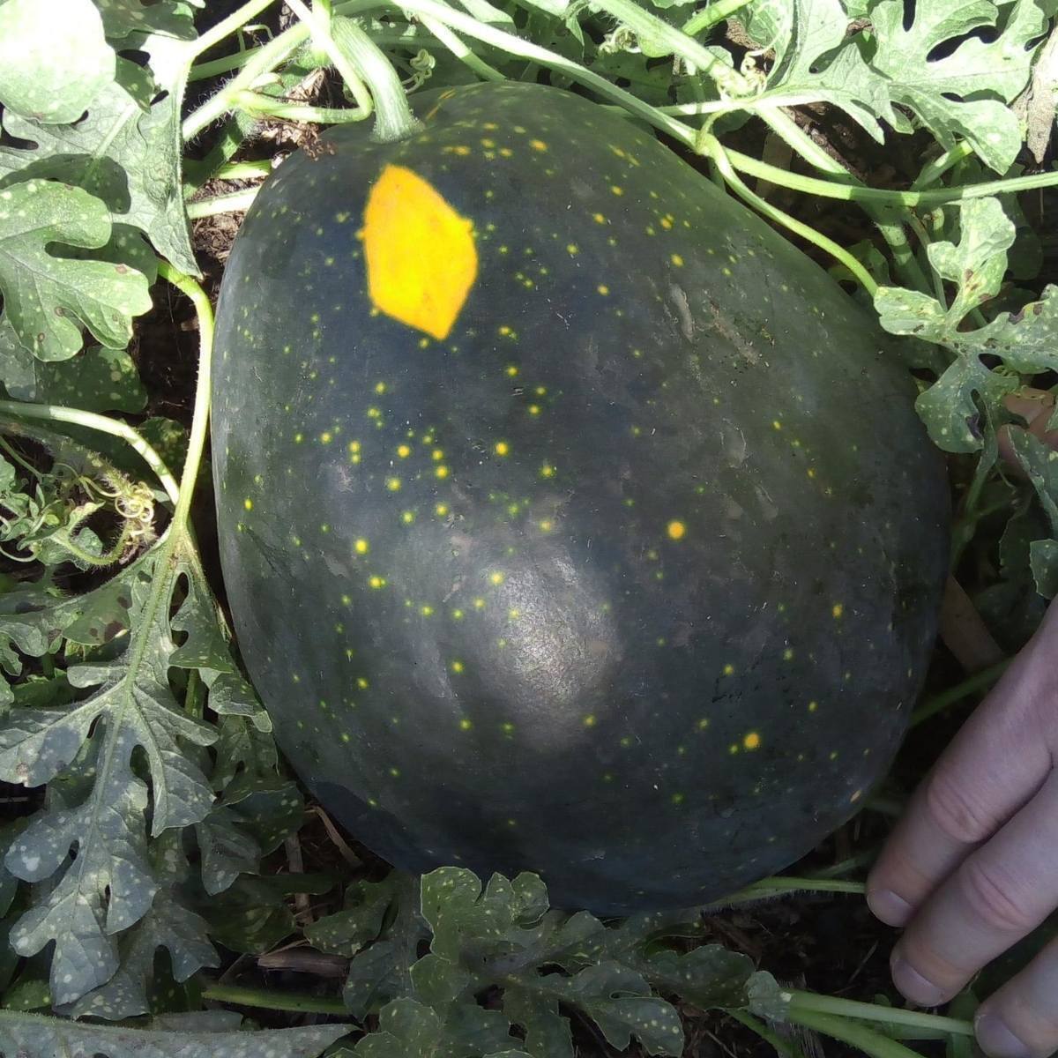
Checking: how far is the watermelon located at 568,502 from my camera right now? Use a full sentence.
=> The z-distance from the camera to the watermelon located at 568,502 is 14.2 in.
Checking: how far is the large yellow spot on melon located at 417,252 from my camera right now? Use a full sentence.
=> The z-distance from the camera to the large yellow spot on melon located at 417,252 is 14.6 in.
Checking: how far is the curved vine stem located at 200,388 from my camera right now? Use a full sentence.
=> The z-distance from the camera to the curved vine stem located at 200,388 is 16.9 in.
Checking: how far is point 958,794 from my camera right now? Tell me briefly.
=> The z-distance from the camera to point 958,794 is 16.2 in.
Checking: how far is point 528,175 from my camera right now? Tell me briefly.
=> The z-distance from the camera to point 528,175 is 14.9 in.
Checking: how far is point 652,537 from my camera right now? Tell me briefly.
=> The z-distance from the camera to point 652,537 is 14.3 in.
